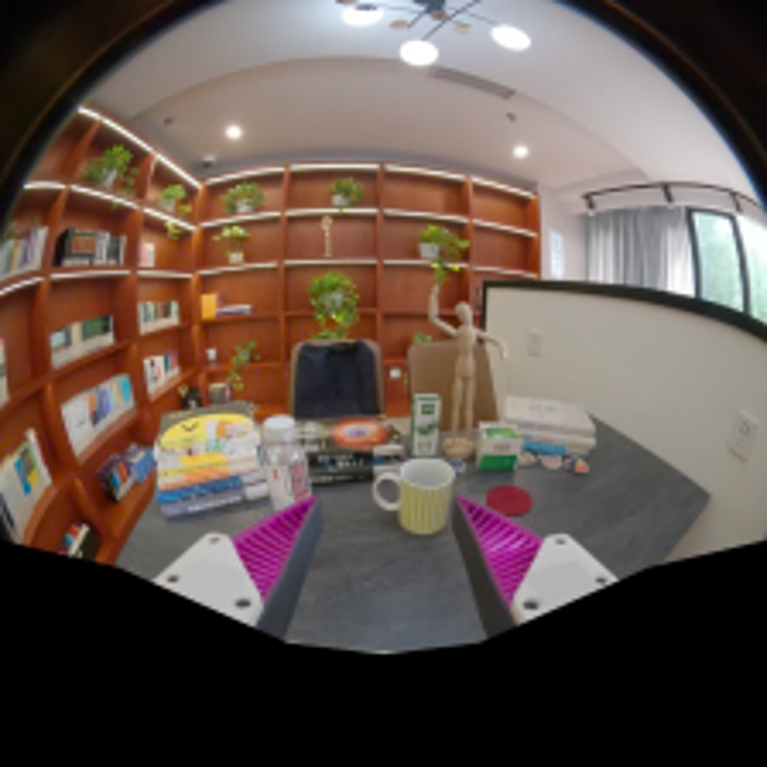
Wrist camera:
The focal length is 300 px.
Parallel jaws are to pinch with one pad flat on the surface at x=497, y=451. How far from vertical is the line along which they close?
90 degrees
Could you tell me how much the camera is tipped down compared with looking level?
17 degrees
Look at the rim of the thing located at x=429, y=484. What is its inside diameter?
7 cm
